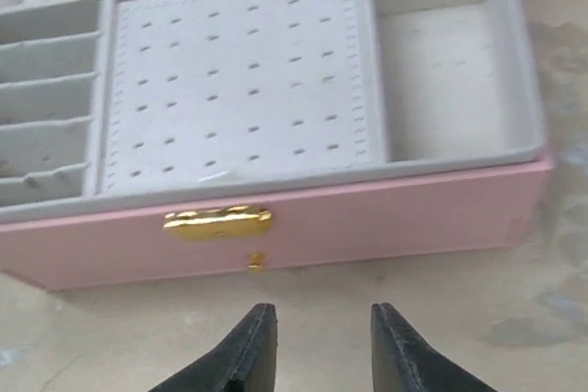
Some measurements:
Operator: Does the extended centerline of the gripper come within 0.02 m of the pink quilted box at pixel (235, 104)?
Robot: No.
